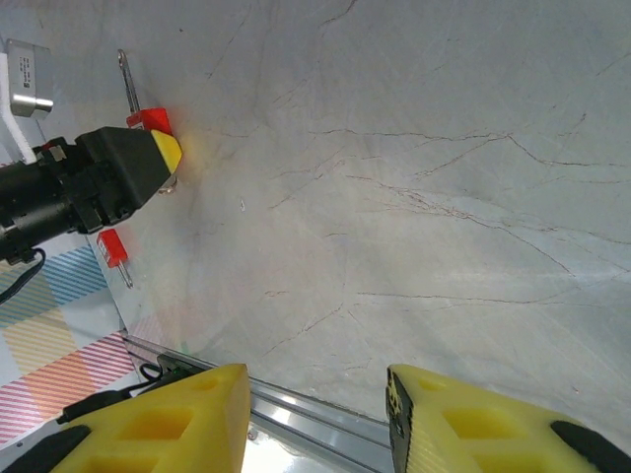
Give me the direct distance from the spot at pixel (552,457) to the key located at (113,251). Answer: 0.565 meters
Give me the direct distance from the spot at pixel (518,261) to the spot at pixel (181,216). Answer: 0.298 meters
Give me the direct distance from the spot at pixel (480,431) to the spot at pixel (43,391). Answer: 0.806 meters
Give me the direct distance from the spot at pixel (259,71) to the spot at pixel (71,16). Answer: 0.301 meters
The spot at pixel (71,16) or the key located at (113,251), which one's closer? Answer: the spot at pixel (71,16)
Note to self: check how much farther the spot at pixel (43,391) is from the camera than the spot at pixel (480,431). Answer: 0.593 meters
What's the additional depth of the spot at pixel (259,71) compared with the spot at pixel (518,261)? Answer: 0.068 meters
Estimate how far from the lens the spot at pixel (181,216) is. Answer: 0.369 meters
